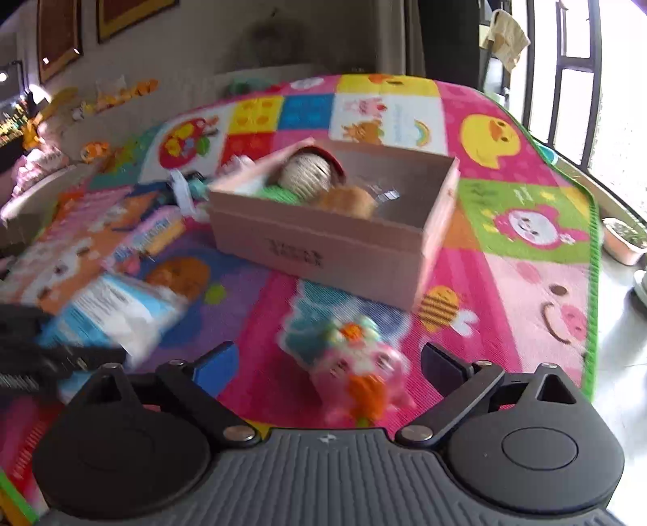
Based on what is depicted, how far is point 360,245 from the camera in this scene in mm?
207

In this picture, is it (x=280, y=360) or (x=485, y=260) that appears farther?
(x=485, y=260)

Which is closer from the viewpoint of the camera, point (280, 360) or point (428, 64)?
point (280, 360)

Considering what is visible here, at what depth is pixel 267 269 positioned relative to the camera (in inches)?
10.51

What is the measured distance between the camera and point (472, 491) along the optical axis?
0.125ft

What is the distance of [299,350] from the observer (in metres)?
0.20

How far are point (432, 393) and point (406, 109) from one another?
1.585 feet

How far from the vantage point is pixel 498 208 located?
352 millimetres

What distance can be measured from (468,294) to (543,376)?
167 mm

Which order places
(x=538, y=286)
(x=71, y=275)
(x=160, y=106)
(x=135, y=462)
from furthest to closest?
(x=160, y=106) → (x=71, y=275) → (x=538, y=286) → (x=135, y=462)

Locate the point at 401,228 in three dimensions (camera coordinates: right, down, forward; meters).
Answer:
(0.046, -0.029, 0.191)

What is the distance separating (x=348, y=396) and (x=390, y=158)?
0.979 ft

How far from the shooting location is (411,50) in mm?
679

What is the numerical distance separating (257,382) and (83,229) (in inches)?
17.75

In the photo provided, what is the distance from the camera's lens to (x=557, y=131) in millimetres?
2125

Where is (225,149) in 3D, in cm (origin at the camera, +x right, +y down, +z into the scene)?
(-19.2, -22.8, 50.0)

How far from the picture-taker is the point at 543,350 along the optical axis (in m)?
0.18

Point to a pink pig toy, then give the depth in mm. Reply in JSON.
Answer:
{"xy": [359, 380], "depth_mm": 138}
